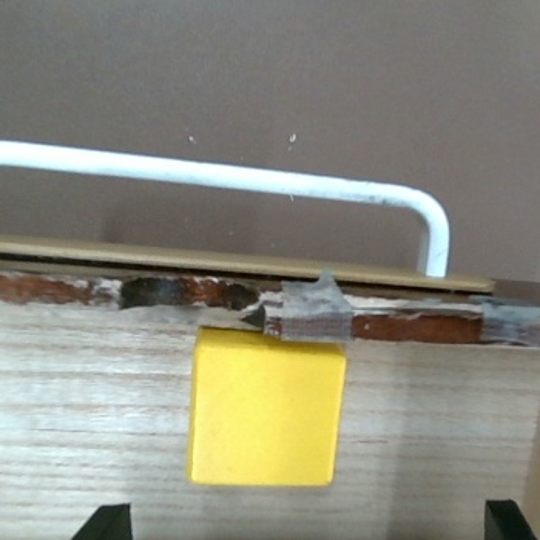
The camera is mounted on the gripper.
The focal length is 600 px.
Which lateral side of the handle @ (x=193, y=178), as seen in the photo, are the fingertips on?
Answer: Right
Horizontally in the frame, is the block @ (x=270, y=406) to the right or left of the hand?
Answer: Left
The handle @ (x=193, y=178) won't move. To reach it, does the block @ (x=270, y=406) go up or down in the image?
Answer: Up
Would a 5.8 centimeters forward shift leave the gripper's fingertips short of the handle @ (x=193, y=178)? Reply YES or NO.
Answer: NO
